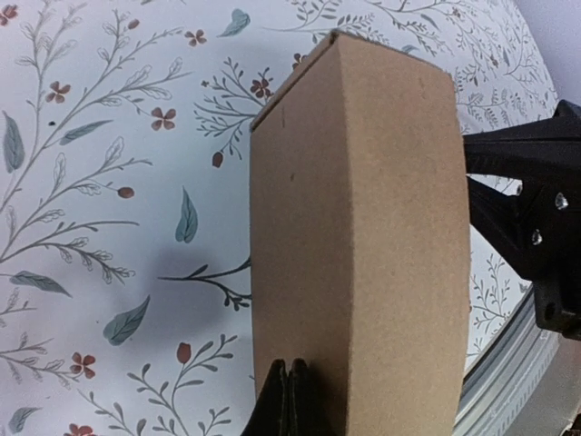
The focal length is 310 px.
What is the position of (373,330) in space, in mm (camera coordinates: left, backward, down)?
(-23, -75, 31)

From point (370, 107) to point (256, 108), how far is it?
0.10 meters

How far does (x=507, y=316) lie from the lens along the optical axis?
0.25 metres

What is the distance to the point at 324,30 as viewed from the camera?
0.622ft

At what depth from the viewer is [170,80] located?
0.15 meters

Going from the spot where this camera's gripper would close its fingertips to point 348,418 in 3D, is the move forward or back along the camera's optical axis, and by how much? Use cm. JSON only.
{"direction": "back", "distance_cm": 2.1}

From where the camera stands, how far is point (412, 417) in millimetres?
77

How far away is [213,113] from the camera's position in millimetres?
156

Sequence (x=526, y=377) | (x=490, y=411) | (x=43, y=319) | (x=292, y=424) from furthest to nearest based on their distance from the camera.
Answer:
(x=526, y=377) > (x=490, y=411) > (x=43, y=319) > (x=292, y=424)

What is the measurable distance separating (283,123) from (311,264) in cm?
5.7

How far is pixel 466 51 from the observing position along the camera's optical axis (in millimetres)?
261

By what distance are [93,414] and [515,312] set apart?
375 millimetres

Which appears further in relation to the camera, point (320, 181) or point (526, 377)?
point (526, 377)

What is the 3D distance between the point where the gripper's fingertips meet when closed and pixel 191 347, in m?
0.07

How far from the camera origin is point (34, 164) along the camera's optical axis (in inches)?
4.64

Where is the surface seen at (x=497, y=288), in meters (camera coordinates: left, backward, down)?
(-0.201, -0.245, 0.072)

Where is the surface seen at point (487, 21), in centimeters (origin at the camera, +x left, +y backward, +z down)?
(-26.8, -30.0, -25.7)

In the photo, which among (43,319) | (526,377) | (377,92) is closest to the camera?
(377,92)

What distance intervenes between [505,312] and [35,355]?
0.38m

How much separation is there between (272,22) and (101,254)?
0.559ft

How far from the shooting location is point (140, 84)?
0.14 meters

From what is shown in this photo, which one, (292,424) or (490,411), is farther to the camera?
(490,411)

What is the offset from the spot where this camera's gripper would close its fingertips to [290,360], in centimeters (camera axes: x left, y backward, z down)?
(-0.1, -1.4, 0.2)

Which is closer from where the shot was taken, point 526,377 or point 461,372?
point 461,372

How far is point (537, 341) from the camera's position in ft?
0.94

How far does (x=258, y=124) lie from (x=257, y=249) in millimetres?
61

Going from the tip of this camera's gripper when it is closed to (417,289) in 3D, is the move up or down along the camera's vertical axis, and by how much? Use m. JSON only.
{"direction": "up", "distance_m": 0.031}
